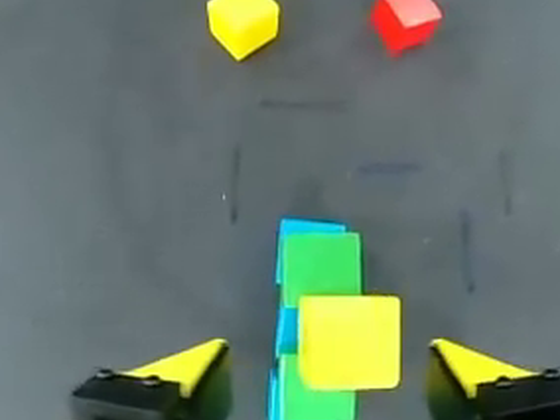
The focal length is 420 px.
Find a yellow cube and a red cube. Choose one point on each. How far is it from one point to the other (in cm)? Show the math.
Yellow cube: pixel (351, 334), depth ≈ 12.5 cm
Red cube: pixel (407, 14), depth ≈ 23.0 cm
Offset across the image ≈ 15.5 cm
Depth offset = 23.0 - 12.5 = 10.5 cm
Total distance = √(offset across the image² + depth offset²) = √(15.5² + 10.5²) = 18.7 cm
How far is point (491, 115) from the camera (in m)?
0.257
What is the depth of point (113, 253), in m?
0.197
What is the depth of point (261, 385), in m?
0.196
